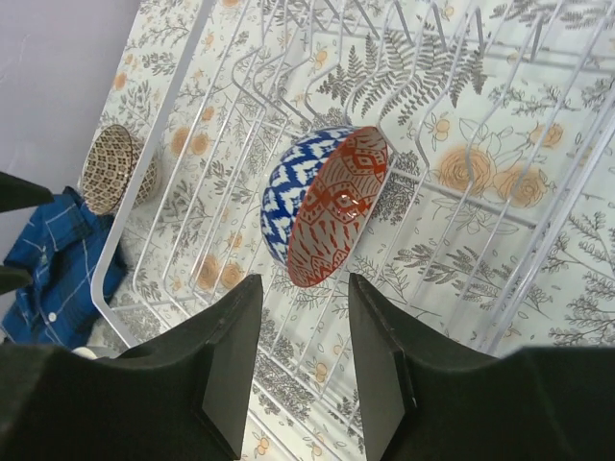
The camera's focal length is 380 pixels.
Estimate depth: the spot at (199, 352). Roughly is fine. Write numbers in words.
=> Seven centimetres
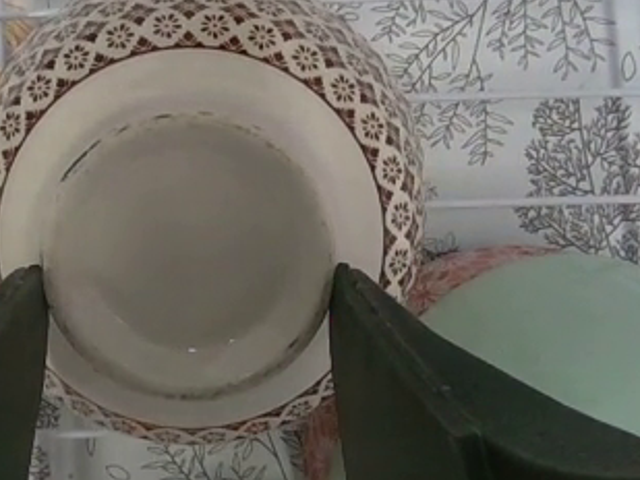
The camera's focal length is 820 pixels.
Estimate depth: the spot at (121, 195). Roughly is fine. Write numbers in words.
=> Fourteen centimetres
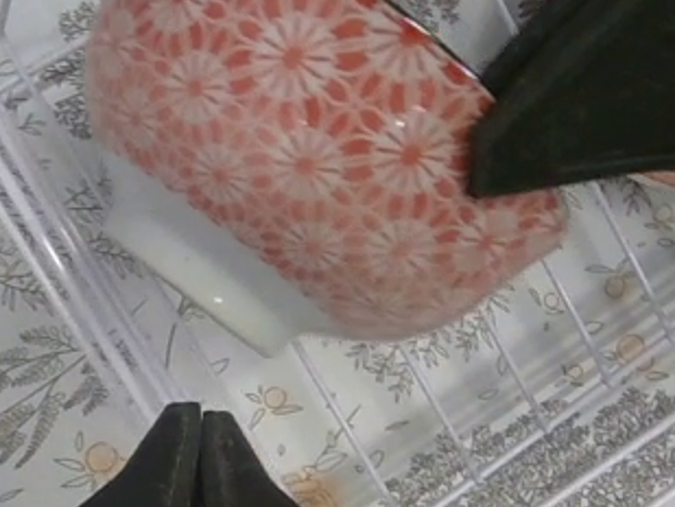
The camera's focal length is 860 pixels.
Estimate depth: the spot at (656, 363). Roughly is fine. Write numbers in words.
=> Thirty-five centimetres
